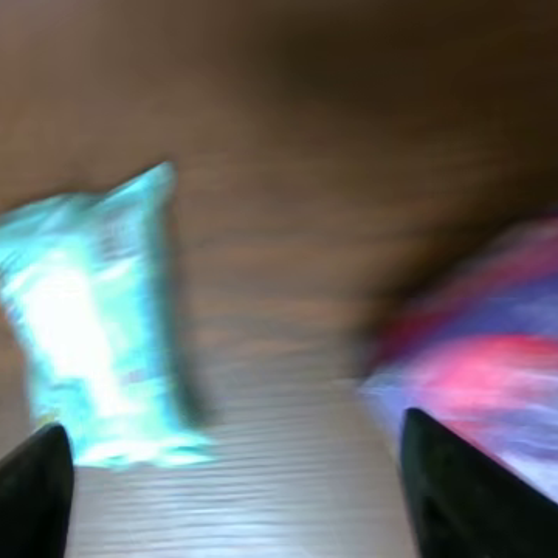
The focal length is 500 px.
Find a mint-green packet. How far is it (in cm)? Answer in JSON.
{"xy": [67, 254], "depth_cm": 20.4}
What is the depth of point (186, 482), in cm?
23.7
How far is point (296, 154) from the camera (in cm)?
22.5
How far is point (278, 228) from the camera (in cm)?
22.7
